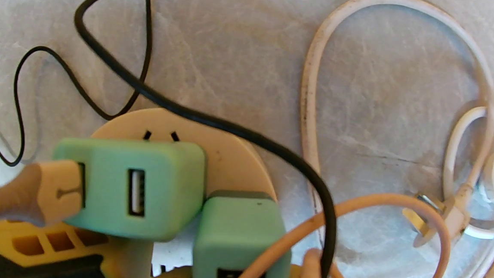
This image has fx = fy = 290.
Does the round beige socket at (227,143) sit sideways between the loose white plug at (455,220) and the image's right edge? No
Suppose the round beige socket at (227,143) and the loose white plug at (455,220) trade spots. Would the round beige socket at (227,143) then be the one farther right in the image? Yes
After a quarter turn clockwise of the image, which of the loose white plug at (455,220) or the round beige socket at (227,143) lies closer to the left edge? The loose white plug
